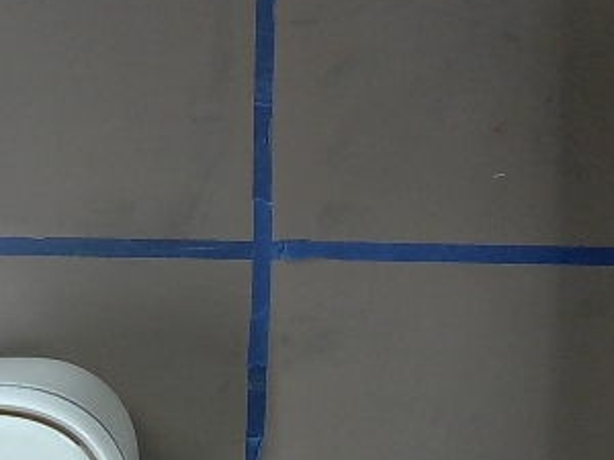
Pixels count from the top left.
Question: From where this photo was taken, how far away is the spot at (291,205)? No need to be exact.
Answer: 508 millimeters

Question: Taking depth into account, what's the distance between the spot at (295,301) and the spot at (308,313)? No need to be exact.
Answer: 9 millimeters

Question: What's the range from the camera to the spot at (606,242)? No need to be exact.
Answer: 529 millimeters

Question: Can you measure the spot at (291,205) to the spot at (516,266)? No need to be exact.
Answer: 126 millimeters

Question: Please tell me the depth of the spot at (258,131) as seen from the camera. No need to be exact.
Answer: 505 millimeters

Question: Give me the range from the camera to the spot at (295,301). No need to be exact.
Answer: 509 millimeters

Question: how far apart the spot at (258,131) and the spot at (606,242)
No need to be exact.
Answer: 197 millimeters

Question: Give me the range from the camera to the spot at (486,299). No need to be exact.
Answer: 522 millimeters

